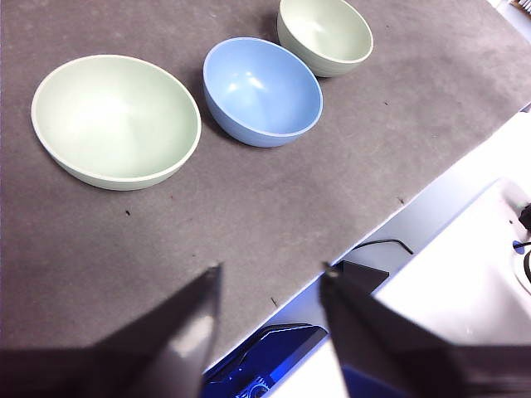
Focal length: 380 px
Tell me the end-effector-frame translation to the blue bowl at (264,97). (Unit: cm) Left: 1.0 cm / up: 2.6 cm / forward: 37.9 cm
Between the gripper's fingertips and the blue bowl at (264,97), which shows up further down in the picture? The gripper's fingertips
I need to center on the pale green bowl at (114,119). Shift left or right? Left
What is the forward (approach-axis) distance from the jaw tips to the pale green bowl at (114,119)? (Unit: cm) ~27.7 cm
